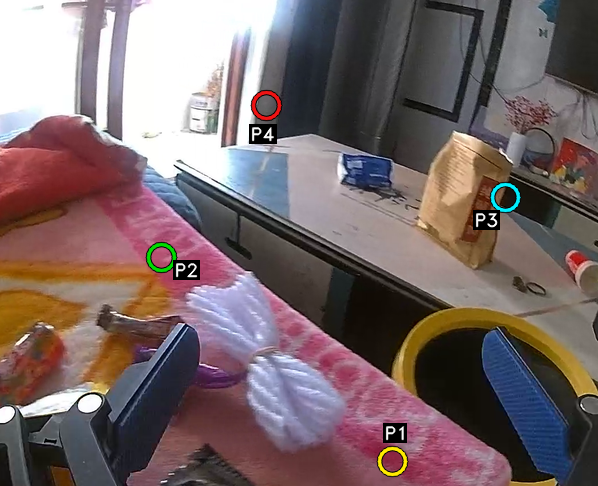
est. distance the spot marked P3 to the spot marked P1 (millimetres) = 1807
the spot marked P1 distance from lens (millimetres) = 190
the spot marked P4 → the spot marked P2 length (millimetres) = 1586
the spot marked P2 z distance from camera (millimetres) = 347
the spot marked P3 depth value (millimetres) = 1623
